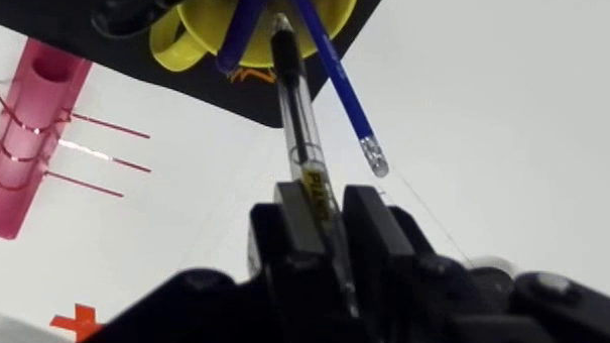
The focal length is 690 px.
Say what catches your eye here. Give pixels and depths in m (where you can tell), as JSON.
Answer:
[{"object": "clear pen", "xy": [296, 111]}, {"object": "blue pencil", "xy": [329, 63], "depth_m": 0.316}]

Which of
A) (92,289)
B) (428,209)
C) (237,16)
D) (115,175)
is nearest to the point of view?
(237,16)

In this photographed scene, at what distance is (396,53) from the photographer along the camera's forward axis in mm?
445

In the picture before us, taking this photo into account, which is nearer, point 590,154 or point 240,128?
point 240,128

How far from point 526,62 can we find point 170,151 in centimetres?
23.9

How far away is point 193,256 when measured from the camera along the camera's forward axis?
0.56 metres

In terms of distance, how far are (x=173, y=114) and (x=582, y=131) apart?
27.2 cm

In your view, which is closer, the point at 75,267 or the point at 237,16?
the point at 237,16

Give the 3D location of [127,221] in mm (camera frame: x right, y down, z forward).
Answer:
(-139, 39, 529)

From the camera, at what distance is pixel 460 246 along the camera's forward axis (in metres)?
0.56

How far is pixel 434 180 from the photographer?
20.27 inches

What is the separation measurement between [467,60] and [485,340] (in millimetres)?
368

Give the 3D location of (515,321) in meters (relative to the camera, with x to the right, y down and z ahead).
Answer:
(0.030, 0.022, 0.109)

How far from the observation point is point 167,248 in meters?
0.55

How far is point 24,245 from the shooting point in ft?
1.77

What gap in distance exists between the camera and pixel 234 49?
0.30m

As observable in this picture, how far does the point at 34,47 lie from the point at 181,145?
0.12 metres

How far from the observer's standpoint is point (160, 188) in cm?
50.7
